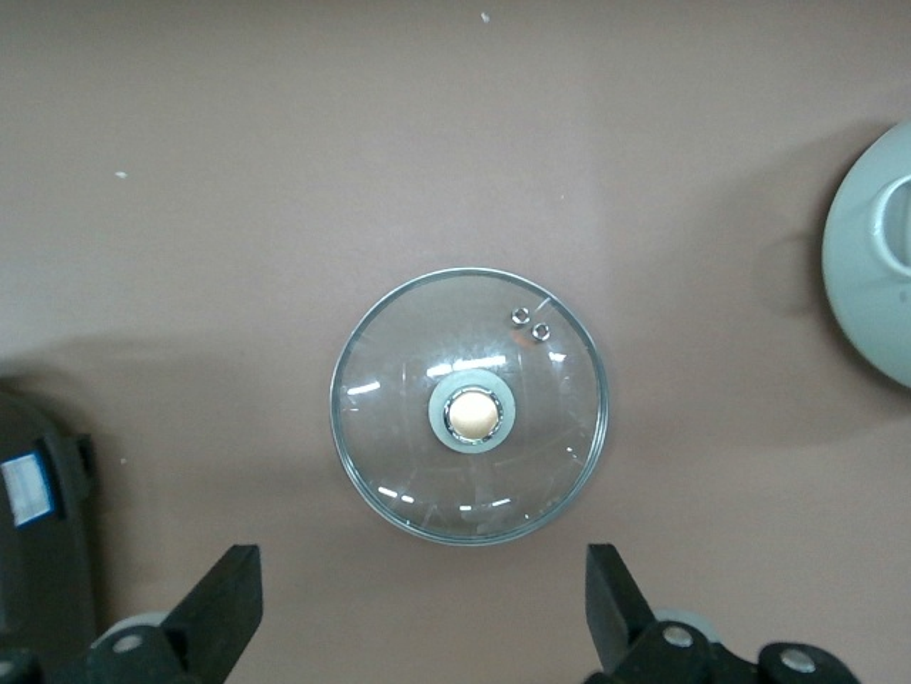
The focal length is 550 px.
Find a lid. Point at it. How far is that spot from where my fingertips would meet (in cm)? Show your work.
Where the fingertips would meet: at (425, 557), depth ≈ 16.4 cm
Lid: at (470, 384), depth ≈ 45.0 cm
Forward = object depth − fingertip depth = 45.0 − 16.4 = 28.6 cm
Right of the fingertips ≈ 1.9 cm
Down from the fingertips ≈ -3.3 cm
Total distance = √(forward² + right² + down²) = √(28.6² + 1.9² + (-3.3)²) = 28.9 cm
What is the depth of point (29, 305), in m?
0.468
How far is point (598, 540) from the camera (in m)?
0.482
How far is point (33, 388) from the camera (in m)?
0.470
